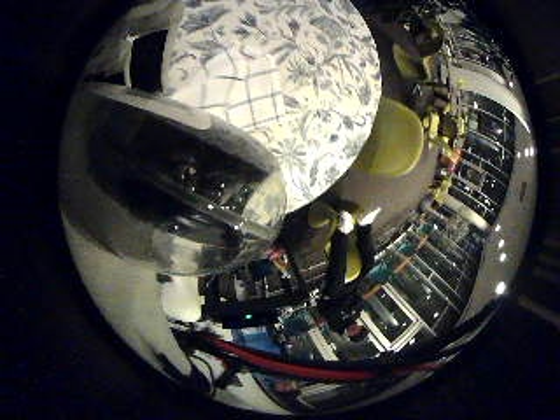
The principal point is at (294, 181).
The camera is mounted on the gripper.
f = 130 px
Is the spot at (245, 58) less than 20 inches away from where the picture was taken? yes
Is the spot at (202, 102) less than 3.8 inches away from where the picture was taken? no
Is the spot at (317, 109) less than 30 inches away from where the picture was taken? yes
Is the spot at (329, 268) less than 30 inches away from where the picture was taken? no
